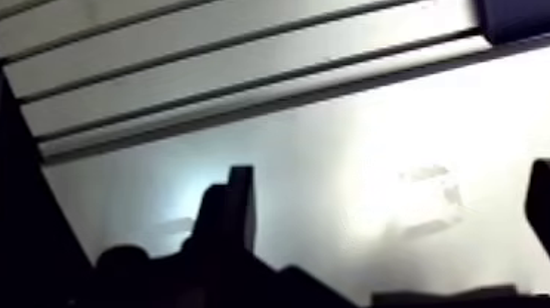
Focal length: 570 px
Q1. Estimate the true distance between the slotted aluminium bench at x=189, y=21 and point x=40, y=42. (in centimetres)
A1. Looks like 16.7 centimetres.

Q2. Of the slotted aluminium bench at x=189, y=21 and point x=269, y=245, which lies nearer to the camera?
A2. The slotted aluminium bench at x=189, y=21 sits closer.

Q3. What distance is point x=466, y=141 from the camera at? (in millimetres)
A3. I'd say 600 millimetres.

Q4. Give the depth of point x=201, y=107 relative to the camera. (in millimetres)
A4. Looks like 598 millimetres.

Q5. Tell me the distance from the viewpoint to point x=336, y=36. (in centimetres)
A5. Estimated at 55.7 centimetres.

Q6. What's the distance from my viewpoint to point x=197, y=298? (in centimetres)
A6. It's about 12.6 centimetres away.

